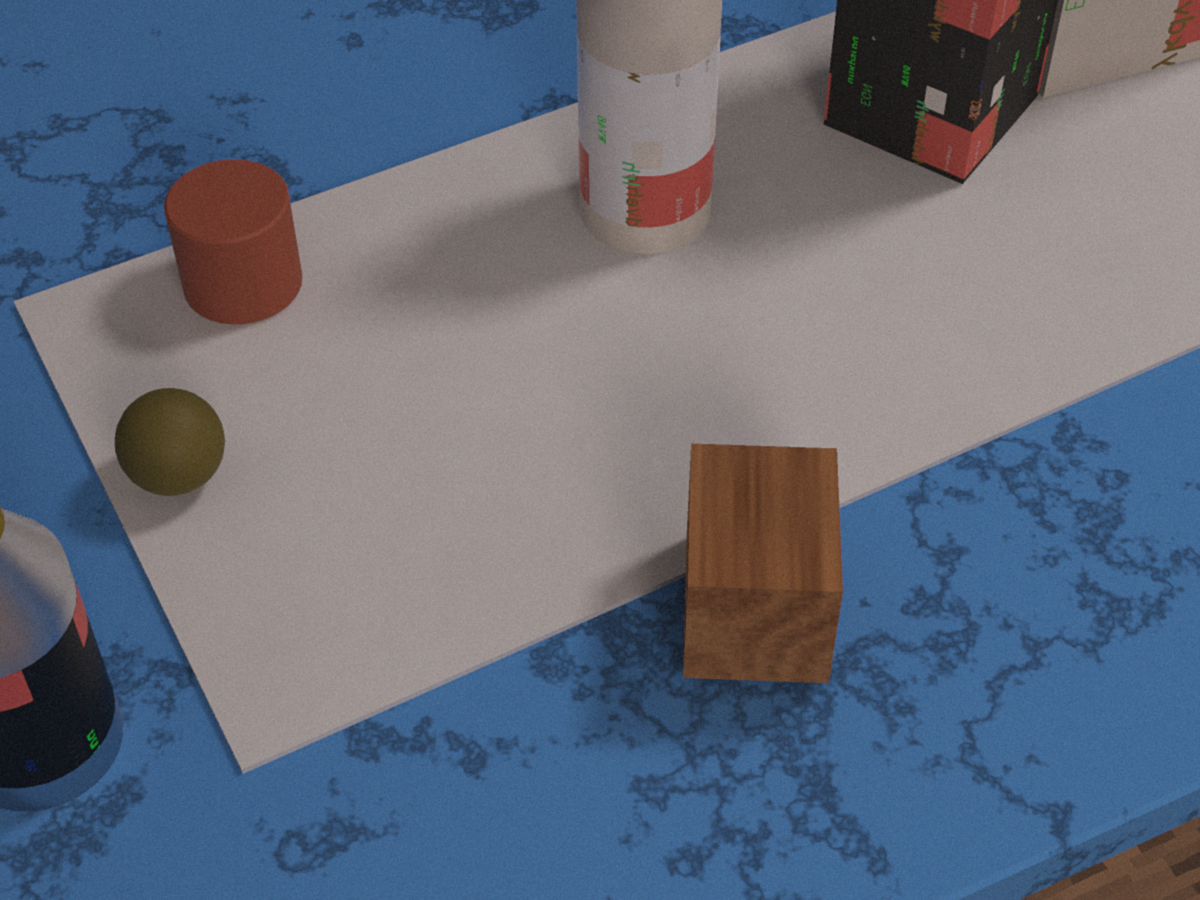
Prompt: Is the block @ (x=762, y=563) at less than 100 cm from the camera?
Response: Yes

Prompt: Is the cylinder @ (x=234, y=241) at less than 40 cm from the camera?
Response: No

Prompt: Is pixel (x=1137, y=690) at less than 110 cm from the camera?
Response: Yes

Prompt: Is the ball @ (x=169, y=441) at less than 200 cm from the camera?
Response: Yes

